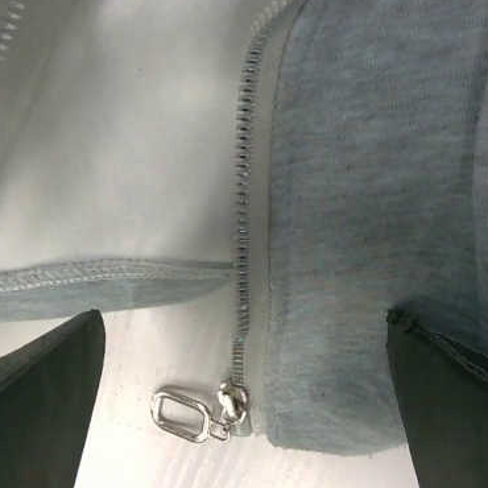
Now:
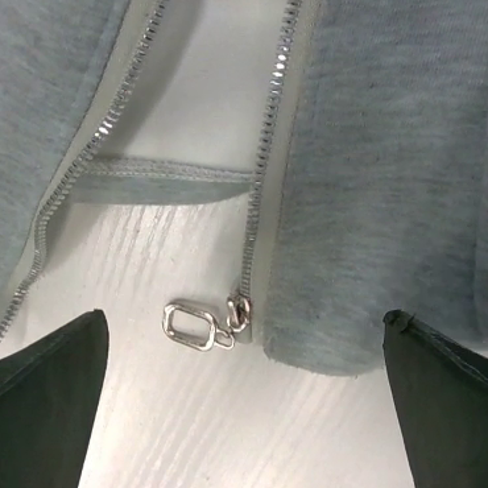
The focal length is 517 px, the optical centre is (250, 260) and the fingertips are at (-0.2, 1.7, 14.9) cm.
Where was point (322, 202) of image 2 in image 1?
[313, 289]
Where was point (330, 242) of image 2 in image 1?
[327, 322]
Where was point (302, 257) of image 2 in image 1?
[299, 341]
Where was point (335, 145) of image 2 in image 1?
[319, 232]
